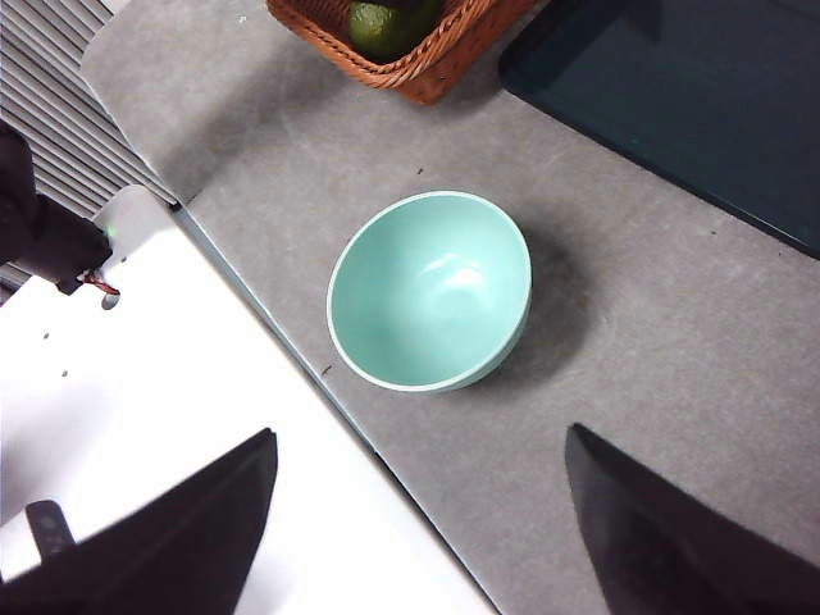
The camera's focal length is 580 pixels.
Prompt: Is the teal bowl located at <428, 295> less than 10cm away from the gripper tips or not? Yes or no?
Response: No.

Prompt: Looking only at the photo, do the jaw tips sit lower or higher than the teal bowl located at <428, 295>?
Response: Lower.

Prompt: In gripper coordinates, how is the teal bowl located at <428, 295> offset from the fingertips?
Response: Right: 0.5cm, then down: 5.6cm, then forward: 24.5cm.

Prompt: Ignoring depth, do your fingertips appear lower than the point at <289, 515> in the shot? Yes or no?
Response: No.

